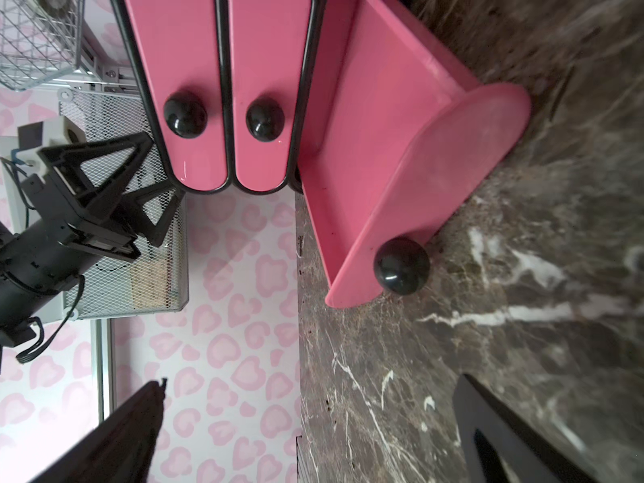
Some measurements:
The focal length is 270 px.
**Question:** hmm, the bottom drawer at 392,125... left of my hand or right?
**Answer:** right

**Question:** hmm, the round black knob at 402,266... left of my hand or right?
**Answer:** right

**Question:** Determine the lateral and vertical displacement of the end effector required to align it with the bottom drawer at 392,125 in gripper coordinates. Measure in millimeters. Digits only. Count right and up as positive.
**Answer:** [61, 72]

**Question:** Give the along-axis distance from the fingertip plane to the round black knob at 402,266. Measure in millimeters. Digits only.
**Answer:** 64

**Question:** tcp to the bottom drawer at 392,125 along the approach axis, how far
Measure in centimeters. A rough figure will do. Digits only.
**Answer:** 14

